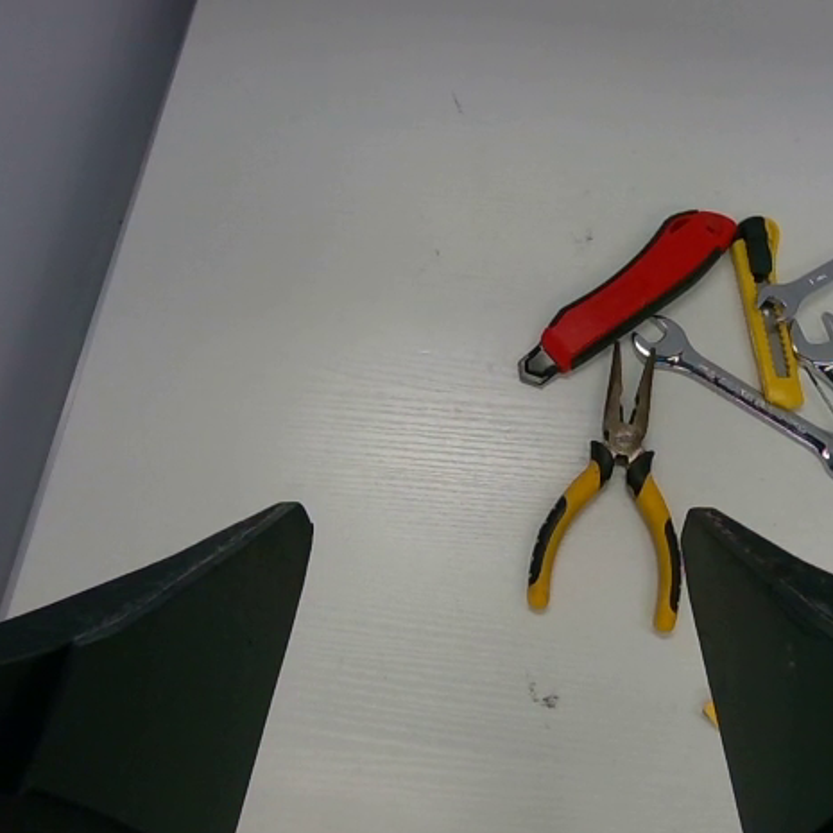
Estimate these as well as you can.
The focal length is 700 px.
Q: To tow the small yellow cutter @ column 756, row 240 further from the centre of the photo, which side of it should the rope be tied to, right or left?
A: Right
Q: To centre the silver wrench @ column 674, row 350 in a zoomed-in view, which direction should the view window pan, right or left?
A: Right
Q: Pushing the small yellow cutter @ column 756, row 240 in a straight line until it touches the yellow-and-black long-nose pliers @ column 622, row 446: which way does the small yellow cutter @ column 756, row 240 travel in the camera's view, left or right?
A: Left
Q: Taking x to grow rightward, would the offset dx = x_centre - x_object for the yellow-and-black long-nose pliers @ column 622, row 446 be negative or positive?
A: Negative
